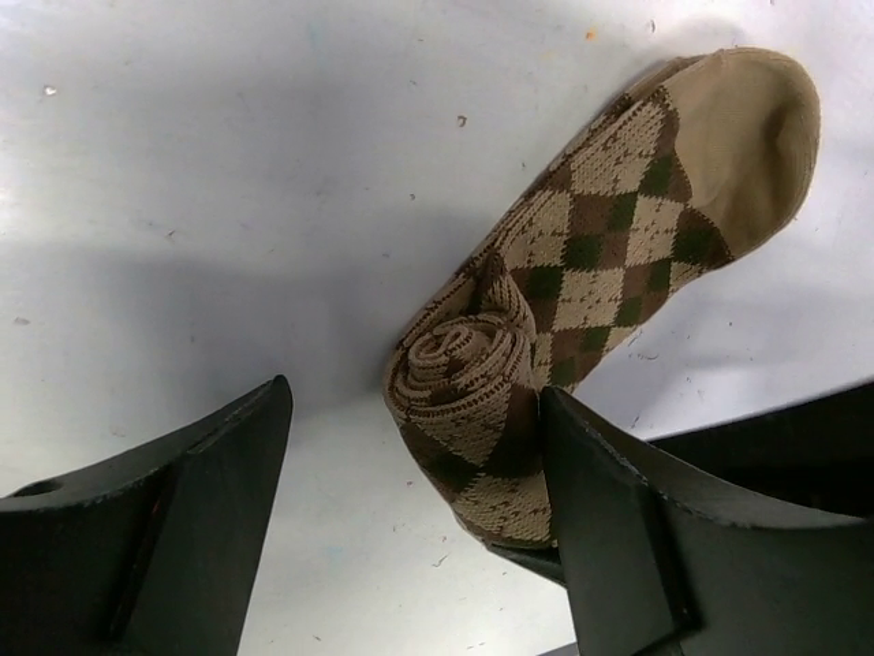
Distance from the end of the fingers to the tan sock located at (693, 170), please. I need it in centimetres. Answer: Approximately 12 cm.
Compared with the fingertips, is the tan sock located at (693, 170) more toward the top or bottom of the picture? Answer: Top.
